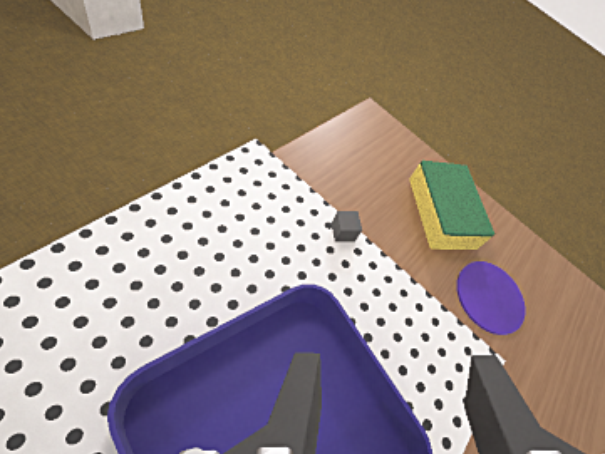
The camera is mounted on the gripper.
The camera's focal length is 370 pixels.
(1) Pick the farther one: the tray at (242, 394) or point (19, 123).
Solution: point (19, 123)
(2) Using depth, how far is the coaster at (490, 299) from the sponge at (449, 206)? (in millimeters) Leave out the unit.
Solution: 119
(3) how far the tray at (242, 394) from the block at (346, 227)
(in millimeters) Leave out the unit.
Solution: 184
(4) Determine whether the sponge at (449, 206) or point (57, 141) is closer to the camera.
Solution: sponge at (449, 206)
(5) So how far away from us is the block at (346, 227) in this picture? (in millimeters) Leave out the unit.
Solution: 393
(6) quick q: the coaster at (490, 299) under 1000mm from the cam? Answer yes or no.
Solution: Yes
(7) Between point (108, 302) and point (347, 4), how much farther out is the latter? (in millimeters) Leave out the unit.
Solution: 2086
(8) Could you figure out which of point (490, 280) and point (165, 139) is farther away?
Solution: point (165, 139)
